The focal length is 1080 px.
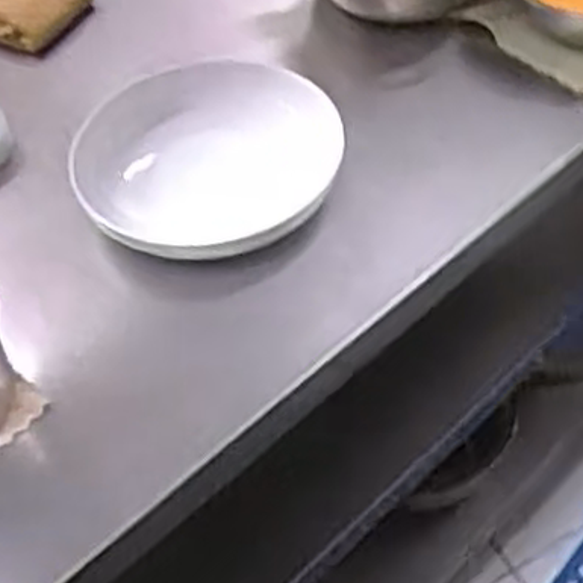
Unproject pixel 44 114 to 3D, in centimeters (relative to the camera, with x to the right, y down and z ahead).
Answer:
(-22.3, -16.2, 98.9)

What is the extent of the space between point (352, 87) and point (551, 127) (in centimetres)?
22.2

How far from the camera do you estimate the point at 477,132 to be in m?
0.96

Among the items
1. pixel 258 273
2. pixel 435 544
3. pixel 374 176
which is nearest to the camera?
pixel 258 273

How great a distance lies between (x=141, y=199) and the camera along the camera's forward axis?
864 millimetres

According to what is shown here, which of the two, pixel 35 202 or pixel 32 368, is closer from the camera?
pixel 32 368

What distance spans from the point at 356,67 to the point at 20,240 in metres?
0.38

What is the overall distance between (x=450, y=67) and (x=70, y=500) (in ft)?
1.80

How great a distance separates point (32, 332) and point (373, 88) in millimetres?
420

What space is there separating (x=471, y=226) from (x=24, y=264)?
359 millimetres

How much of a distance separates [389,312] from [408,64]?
13.42 inches

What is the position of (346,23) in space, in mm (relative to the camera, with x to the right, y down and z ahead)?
(55, -269, 1067)

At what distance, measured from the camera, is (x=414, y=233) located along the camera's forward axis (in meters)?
0.86

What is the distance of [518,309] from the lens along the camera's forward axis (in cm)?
111.7

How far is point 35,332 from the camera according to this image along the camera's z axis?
0.84 meters

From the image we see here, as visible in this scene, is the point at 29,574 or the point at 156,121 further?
the point at 156,121

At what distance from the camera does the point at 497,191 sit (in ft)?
2.90

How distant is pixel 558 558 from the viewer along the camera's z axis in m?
1.64

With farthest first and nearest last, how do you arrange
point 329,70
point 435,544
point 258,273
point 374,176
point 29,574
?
point 435,544 → point 329,70 → point 374,176 → point 258,273 → point 29,574

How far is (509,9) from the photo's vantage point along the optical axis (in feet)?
3.36

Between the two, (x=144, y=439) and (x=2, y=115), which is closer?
(x=144, y=439)

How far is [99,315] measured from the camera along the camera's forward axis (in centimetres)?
83.8

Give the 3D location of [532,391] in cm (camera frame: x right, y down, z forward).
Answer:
(37.4, 15.5, 166.2)
